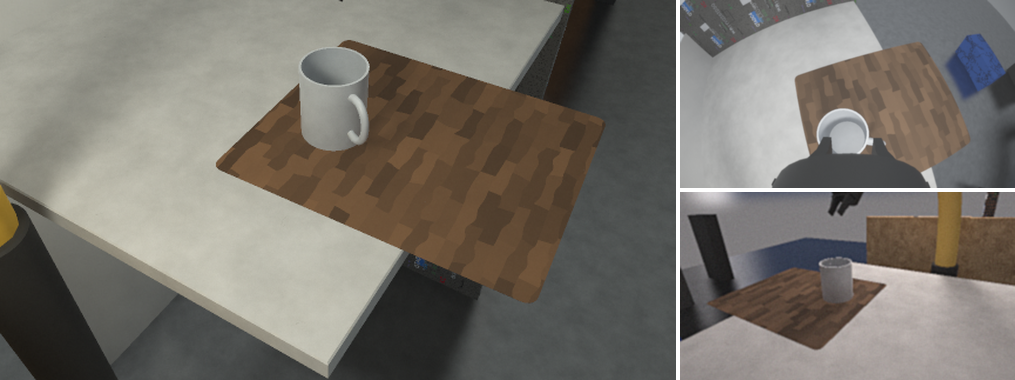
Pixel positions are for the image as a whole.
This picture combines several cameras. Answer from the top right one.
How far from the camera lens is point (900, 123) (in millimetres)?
328

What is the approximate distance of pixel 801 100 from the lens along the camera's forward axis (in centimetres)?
36.9

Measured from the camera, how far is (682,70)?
0.30 m

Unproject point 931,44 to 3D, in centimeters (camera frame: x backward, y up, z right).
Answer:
(-151.4, 60.8, 102.1)

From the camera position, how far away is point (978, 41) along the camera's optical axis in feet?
3.68

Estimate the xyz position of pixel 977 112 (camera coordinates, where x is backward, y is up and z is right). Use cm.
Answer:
(-114.9, -20.2, 141.7)

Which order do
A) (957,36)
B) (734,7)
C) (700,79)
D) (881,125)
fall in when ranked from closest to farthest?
(881,125), (734,7), (700,79), (957,36)

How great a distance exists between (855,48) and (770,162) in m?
0.40

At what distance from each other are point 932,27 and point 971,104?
3.669ft

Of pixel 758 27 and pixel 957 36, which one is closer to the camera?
pixel 758 27

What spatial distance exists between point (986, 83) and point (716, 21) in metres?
2.14

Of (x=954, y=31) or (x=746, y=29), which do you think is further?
(x=954, y=31)

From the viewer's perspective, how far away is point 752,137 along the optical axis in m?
0.34

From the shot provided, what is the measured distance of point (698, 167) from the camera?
0.912 feet

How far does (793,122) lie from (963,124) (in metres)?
0.46

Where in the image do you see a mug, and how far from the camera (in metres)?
(845, 131), 0.328 metres

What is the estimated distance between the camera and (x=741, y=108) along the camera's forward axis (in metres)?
0.38

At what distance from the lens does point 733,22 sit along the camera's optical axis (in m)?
0.41
